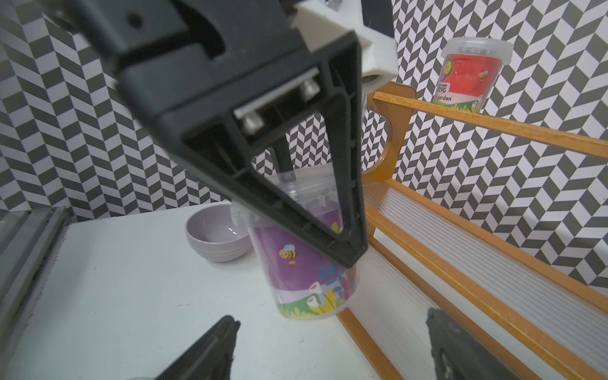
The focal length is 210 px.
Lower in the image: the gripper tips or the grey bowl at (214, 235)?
In the image, the gripper tips appear lower than the grey bowl at (214, 235).
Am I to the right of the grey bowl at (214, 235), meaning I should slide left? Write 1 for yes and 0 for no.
1
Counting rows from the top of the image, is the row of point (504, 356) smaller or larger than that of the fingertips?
The row number is larger for point (504, 356).
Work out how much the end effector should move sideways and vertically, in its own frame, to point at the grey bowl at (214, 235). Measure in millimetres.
Move the gripper 208 millimetres left and 170 millimetres down.
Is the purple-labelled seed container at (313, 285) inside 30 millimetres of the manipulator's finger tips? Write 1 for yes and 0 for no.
1
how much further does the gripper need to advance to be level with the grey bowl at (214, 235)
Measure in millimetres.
Around 287 millimetres to go.
